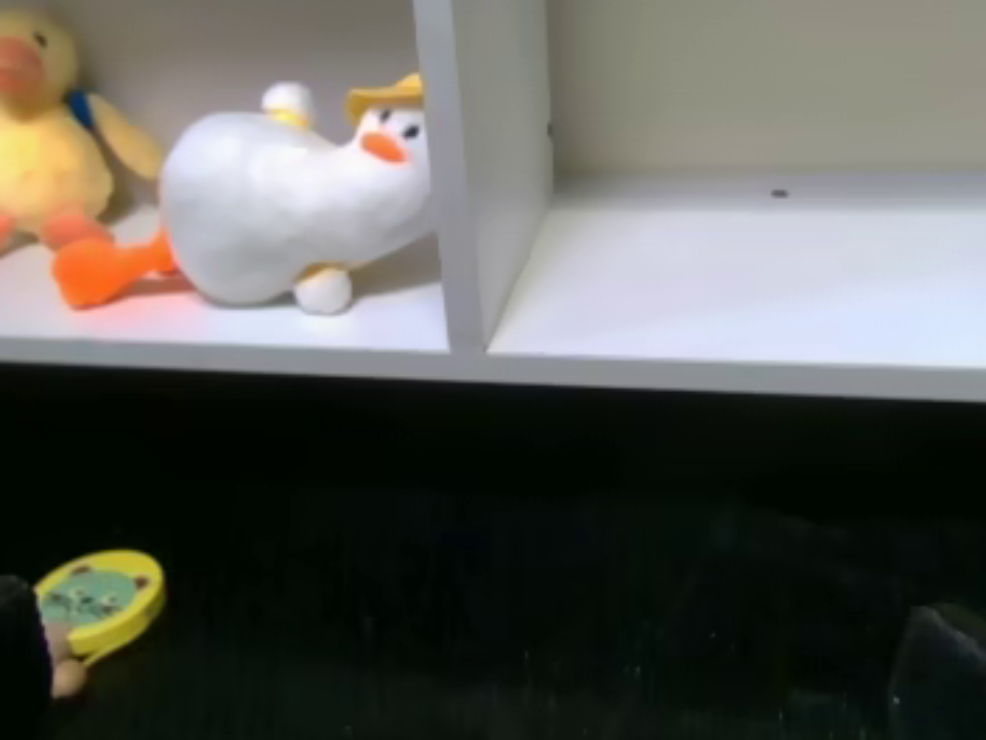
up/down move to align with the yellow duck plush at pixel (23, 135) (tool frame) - Down: 2.1 inches
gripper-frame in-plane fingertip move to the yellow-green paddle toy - Left: 5.7 inches, down: 6.9 inches
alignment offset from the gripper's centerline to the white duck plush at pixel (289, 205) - Left: 2.9 inches, down: 1.8 inches
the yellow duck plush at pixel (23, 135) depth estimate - 17.1 inches
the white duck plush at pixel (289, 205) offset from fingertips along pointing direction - 9.4 inches
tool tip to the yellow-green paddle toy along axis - 6.7 inches
